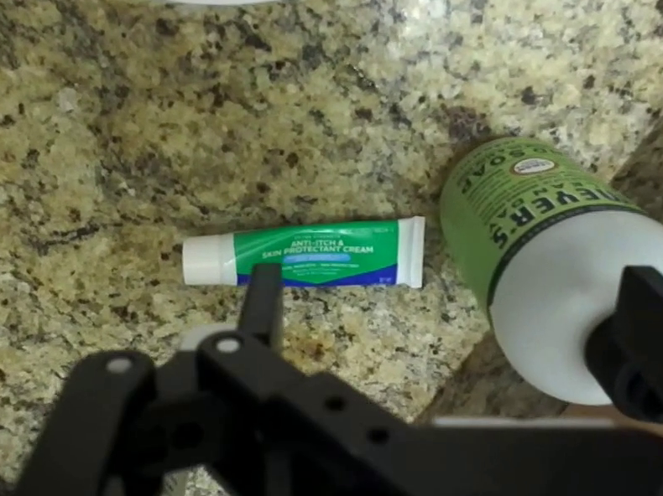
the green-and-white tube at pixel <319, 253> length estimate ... 12 centimeters
